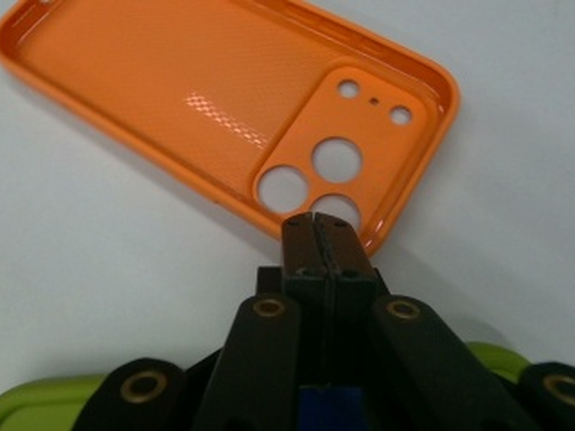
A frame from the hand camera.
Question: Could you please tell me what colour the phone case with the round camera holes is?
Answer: The phone case is orange.

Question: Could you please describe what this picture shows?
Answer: An orange phone case with camera cutouts lies on a pale surface in front of a black gripper, with something lime green partly visible behind the gripper.

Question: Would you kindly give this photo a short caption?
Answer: Gripper beside an orange phone case

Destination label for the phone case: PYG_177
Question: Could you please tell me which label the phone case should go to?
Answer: The phone case should go to PYG_177.

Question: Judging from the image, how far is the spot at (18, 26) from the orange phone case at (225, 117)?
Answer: 3.8 inches

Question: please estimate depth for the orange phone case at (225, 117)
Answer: 5.5 inches

